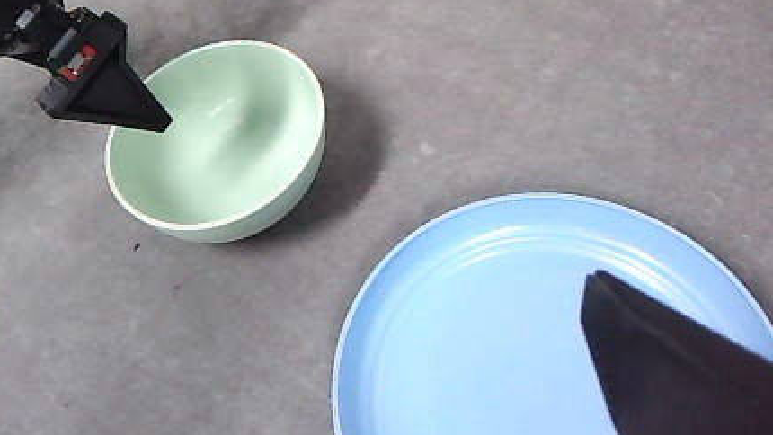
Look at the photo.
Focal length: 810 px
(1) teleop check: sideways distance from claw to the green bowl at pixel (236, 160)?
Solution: That's 0.030 m to the left.
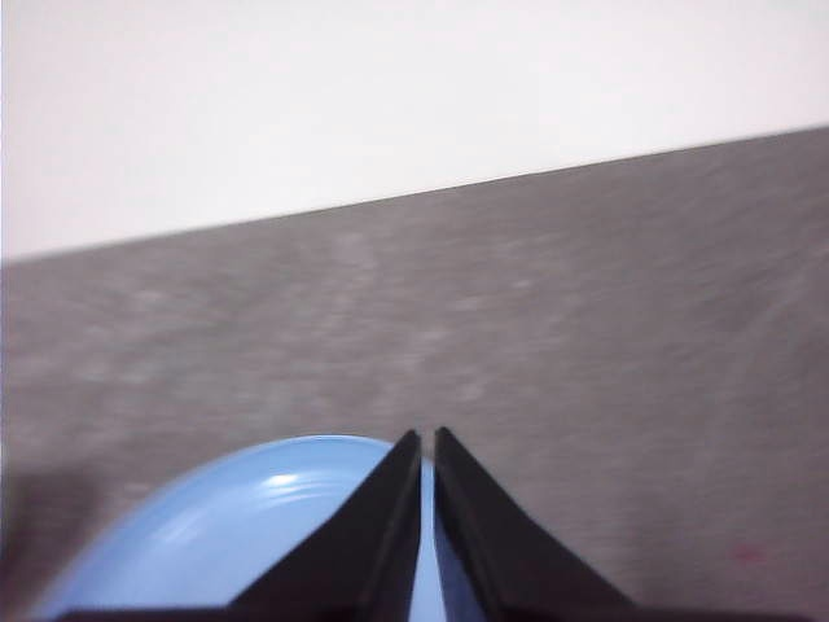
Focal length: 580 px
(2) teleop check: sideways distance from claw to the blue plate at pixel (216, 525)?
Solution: That's 0.112 m to the left.
